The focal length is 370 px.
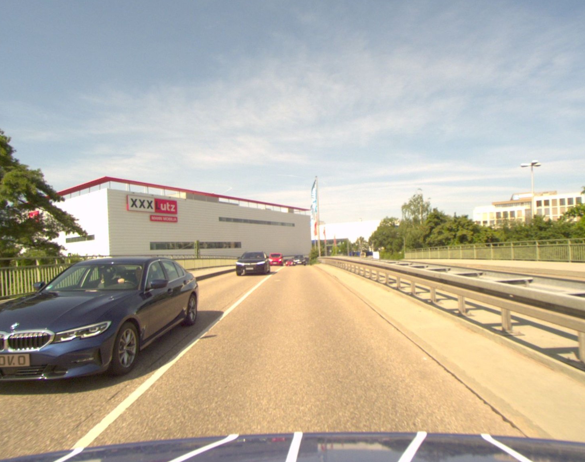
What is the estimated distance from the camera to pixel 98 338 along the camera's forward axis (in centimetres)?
418

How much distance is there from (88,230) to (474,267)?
21587 millimetres

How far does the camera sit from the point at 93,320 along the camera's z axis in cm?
433

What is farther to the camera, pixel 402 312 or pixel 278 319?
pixel 278 319

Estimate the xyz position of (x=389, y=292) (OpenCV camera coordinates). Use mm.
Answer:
(2794, 1759, 10312)

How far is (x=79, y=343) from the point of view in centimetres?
398

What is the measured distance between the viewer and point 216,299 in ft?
39.8

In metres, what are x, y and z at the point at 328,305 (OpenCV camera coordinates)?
(1.01, 2.05, 9.89)

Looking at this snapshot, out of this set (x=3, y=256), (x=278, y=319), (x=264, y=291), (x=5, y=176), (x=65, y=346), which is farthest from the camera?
(x=3, y=256)

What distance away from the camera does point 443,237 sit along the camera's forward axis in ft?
119

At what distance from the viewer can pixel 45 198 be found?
1984 cm

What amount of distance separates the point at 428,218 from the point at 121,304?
127 feet

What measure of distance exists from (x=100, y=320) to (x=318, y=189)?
44193 millimetres

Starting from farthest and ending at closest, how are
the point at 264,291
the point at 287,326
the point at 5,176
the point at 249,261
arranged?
the point at 249,261, the point at 5,176, the point at 264,291, the point at 287,326

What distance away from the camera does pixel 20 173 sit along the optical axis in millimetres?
16721

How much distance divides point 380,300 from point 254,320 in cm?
338

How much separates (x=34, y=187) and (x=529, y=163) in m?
47.6

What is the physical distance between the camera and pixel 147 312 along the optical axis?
533cm

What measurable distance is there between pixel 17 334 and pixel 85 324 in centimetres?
66

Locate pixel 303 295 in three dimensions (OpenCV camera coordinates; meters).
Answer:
(0.41, 2.27, 12.68)

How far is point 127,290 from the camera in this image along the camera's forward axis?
20.2 ft

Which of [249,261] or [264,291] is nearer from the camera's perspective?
[264,291]

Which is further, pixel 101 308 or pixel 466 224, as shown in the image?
pixel 466 224
